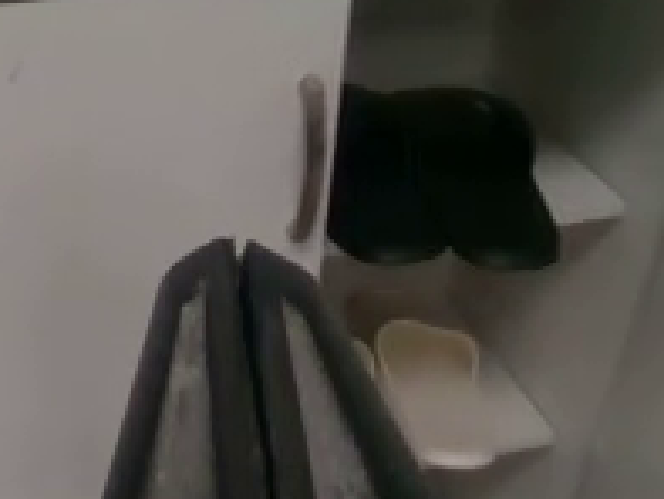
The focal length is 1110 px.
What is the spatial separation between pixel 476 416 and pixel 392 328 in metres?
0.09

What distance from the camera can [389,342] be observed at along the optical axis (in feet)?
2.71

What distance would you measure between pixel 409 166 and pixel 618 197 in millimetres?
131

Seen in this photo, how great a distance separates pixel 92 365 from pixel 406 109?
0.30 meters

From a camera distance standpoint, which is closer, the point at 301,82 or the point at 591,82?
the point at 301,82

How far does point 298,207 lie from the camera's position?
528 mm

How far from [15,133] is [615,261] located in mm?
411

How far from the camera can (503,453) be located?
2.581 feet

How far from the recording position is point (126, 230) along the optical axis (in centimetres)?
49.6

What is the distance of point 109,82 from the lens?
1.493ft

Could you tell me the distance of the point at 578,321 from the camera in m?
0.77

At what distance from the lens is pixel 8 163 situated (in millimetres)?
453

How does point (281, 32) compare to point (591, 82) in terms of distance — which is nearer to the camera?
point (281, 32)

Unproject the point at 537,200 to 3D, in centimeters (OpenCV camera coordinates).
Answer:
(11.6, -2.7, 67.8)

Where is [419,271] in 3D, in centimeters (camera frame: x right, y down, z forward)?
(6.6, 1.8, 90.9)

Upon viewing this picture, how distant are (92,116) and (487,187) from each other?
291mm

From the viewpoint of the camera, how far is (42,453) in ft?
1.80

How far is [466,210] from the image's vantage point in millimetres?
658

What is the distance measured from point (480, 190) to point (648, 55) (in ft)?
0.38

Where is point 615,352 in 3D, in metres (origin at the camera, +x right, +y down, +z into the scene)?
(0.174, 0.066, 0.735)
